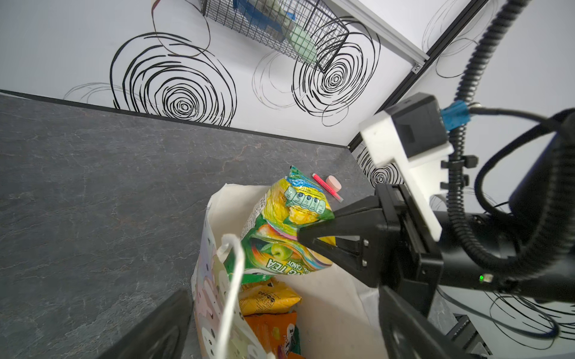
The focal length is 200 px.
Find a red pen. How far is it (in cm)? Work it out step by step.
Pixel: (332, 192)
Endpoints: (312, 174), (342, 201)
Size in the image = √((342 − 312)² + (201 − 174)²) = 40 px
Physical size ≈ 13.5 cm
Distance from the camera = focal length × physical size ÷ size in the image = 200 × 13.5 ÷ 40 = 67.5 cm
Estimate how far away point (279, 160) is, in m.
0.680
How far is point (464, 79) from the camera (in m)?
0.131
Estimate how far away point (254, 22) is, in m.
0.393
